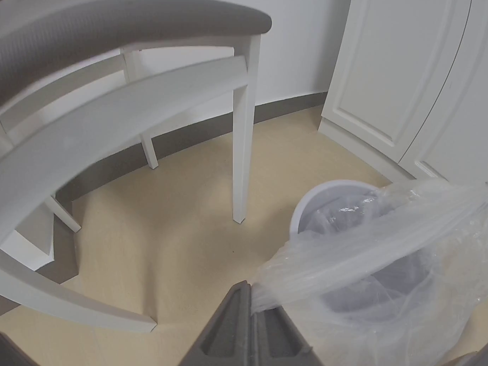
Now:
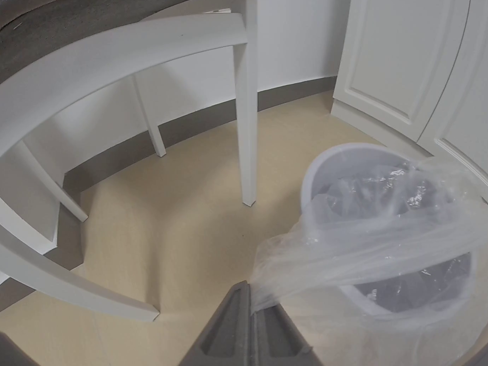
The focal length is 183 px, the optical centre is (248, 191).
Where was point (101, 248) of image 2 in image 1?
[96, 260]
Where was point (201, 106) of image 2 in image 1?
[194, 120]
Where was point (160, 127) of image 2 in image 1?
[153, 139]
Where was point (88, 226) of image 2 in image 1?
[81, 237]
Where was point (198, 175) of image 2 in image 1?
[190, 190]
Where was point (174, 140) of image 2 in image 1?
[166, 152]
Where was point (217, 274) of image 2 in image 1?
[210, 287]
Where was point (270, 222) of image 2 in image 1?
[258, 239]
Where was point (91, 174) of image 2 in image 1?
[83, 184]
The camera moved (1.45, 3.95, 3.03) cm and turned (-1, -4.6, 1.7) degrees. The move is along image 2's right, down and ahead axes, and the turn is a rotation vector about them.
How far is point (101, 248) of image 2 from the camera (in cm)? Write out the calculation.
Same point in image 1: (96, 260)
Lens distortion: too large to triangulate
Depth by eye: about 37.5 cm
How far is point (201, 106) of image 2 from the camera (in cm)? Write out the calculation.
Same point in image 1: (194, 120)
Lens distortion: too large to triangulate
Depth by eye: about 62.2 cm
